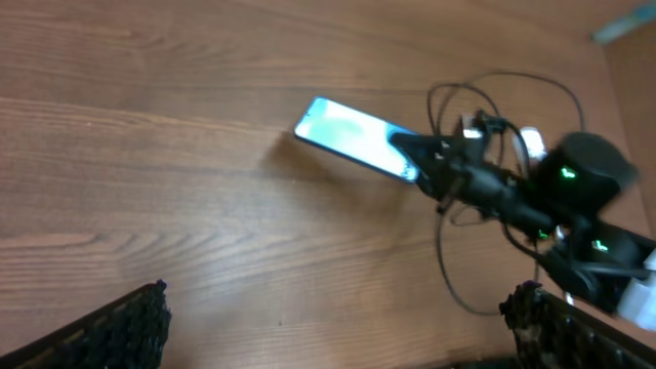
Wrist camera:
how much distance between gripper fingers and the phone @ [352, 133]
Answer:
About 33.8 cm straight-line.
